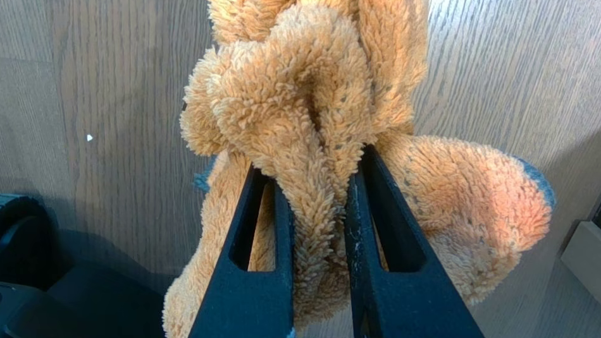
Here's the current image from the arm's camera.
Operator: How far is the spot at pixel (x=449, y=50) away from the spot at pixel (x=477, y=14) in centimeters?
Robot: 4.1
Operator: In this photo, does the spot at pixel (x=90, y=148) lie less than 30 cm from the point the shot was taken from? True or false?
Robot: false
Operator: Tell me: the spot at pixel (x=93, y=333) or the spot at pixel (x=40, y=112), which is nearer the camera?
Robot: spot at pixel (x=93, y=333)
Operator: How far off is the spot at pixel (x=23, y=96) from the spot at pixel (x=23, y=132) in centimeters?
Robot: 4.6
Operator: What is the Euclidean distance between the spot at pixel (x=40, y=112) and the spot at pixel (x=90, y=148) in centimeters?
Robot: 6.6
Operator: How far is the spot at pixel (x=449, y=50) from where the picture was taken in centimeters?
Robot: 41.5
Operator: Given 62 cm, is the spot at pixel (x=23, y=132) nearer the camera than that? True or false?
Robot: true
